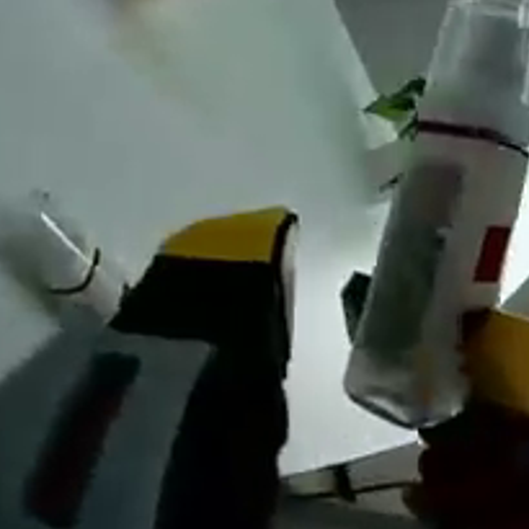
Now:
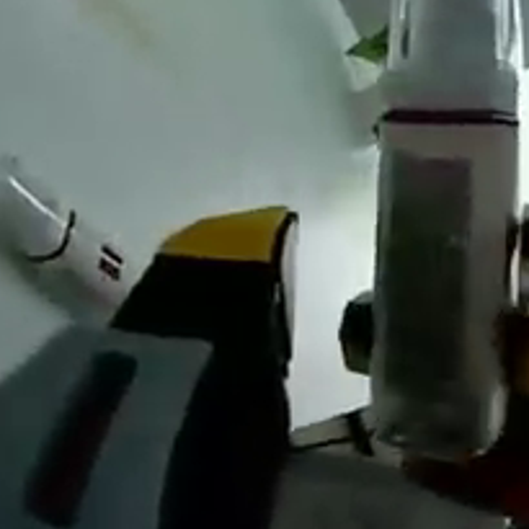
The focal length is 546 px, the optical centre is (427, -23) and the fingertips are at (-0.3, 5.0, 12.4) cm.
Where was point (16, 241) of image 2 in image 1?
[41, 273]
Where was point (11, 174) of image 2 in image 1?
[42, 208]
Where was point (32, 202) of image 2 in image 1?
[59, 236]
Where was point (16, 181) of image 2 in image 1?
[46, 216]
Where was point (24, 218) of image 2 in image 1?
[50, 251]
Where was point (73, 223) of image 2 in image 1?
[98, 261]
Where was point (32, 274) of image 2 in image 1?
[54, 307]
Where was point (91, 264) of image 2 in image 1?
[114, 301]
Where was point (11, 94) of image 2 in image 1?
[46, 130]
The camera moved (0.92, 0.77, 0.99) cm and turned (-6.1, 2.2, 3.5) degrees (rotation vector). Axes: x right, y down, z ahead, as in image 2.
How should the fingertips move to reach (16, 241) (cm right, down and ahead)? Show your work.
Match in image 1: (41, 273)
Lens distortion: too large to triangulate
Depth ≈ 16.5 cm
Right of the camera ≈ -17.8 cm
Down from the camera ≈ 11.4 cm
From the fingertips = (right, down, depth) − fingertips = (-17.8, 11.4, 16.5) − (-0.3, 5.0, 12.4) = (-17.5, 6.4, 4.1) cm
Between the fingers? no
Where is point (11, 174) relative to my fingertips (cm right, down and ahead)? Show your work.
Match in image 1: (42, 208)
Lens distortion: too large to triangulate
Depth ≈ 16.9 cm
Right of the camera ≈ -17.5 cm
Down from the camera ≈ 8.3 cm
From the fingertips = (right, down, depth) − fingertips = (-17.5, 8.3, 16.9) − (-0.3, 5.0, 12.4) = (-17.2, 3.3, 4.5) cm
Between the fingers? no
